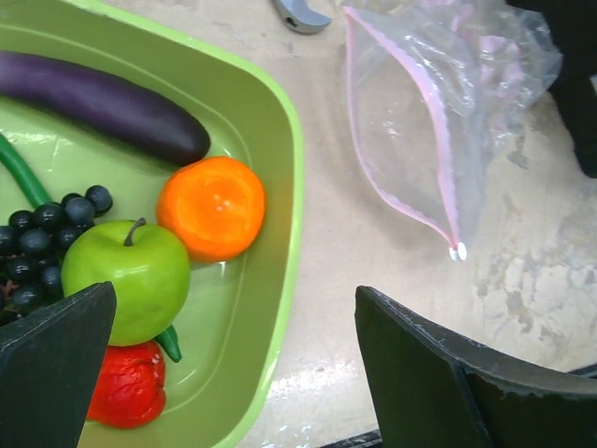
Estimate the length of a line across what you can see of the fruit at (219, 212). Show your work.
Real span ≈ 7.5 cm
Edges: (179, 170), (250, 245)
Span in pixels = sqrt((250 - 179)^2 + (245 - 170)^2) = 103 px
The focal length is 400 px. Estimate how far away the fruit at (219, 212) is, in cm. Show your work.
Depth = focal length * real span / span in pixels = 400 * 7.5 / 103 = 29.1 cm
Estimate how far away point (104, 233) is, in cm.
25.0
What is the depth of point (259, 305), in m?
0.293
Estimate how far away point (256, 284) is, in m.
0.306
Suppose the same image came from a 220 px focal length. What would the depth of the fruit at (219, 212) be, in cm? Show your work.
Depth = focal length * real span / span in pixels = 220 * 7.5 / 103 = 16.0 cm
